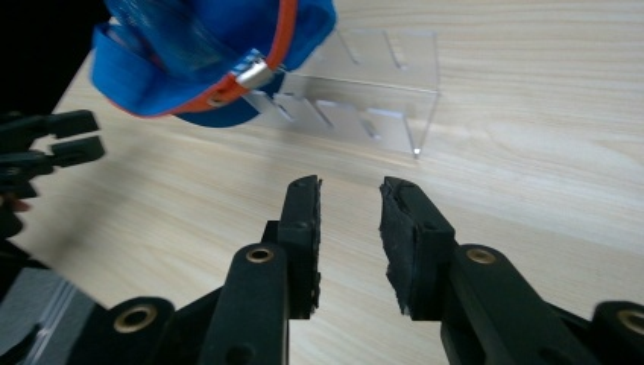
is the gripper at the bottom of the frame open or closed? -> open
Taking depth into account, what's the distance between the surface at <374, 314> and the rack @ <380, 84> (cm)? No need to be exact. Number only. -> 20
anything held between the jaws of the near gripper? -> no, nothing
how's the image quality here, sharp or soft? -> It's a bit soft and grainy, but the main shapes are still clear.
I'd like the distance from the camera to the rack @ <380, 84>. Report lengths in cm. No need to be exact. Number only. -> 30
